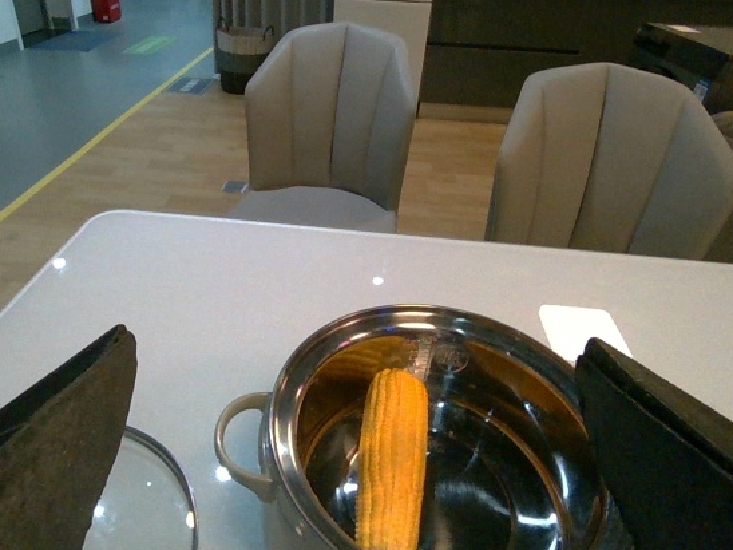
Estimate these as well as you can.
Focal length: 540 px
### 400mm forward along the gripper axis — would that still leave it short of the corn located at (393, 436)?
no

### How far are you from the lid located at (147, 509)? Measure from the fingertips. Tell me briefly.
roughly 413mm

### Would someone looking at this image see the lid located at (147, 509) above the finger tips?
No.

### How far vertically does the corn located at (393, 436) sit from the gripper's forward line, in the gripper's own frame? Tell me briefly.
Approximately 238mm down.

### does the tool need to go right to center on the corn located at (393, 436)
yes

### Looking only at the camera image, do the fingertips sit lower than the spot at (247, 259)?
Yes.

